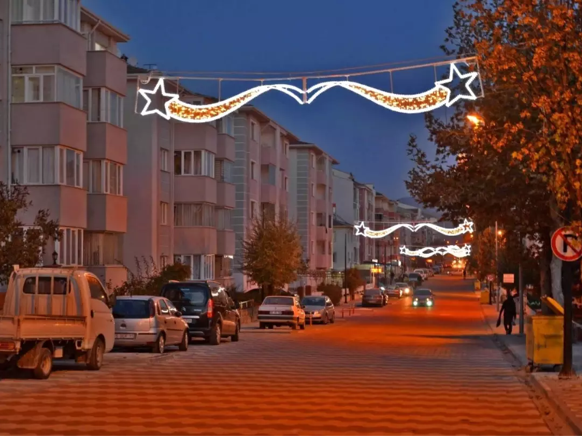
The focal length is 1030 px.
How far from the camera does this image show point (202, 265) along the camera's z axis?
5531 cm

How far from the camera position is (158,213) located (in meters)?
51.4

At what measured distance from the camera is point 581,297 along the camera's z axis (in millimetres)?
51882

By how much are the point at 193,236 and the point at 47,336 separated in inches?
1389

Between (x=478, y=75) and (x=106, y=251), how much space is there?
24.4 m

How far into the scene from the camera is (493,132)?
1984 centimetres

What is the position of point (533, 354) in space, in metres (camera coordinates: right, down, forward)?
(5.23, 2.95, 22.23)

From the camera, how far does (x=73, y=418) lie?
1399 cm

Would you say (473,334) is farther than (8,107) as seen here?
Yes

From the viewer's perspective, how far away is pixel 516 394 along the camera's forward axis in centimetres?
1838

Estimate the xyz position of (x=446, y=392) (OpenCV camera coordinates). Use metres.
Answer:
(2.77, 3.11, 18.34)

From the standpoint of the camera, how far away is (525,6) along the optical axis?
56.0 ft

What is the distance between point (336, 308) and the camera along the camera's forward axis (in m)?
77.5

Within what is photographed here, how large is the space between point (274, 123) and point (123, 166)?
29.2m

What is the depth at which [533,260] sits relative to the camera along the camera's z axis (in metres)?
53.1

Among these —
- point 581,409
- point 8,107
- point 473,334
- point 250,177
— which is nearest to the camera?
point 581,409

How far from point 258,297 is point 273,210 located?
12383 millimetres

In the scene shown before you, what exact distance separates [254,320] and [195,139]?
10.1 meters

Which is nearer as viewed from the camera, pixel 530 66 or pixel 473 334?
pixel 530 66

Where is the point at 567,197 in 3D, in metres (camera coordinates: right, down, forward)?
(4.87, -0.36, 18.19)

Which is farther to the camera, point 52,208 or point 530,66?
point 52,208

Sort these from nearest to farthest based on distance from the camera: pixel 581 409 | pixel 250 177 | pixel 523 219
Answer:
1. pixel 581 409
2. pixel 523 219
3. pixel 250 177

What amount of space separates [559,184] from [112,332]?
10542mm
